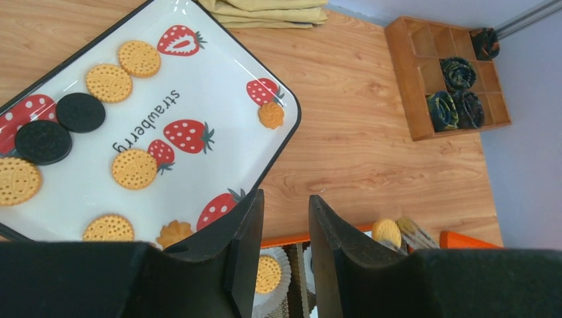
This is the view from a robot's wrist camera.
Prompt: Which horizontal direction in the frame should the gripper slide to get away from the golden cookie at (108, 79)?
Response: right

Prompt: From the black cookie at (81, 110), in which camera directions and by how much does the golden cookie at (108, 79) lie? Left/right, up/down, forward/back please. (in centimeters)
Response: right 1.8, up 4.1 and forward 2.0

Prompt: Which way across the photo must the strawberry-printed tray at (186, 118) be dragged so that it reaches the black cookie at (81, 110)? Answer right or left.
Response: left

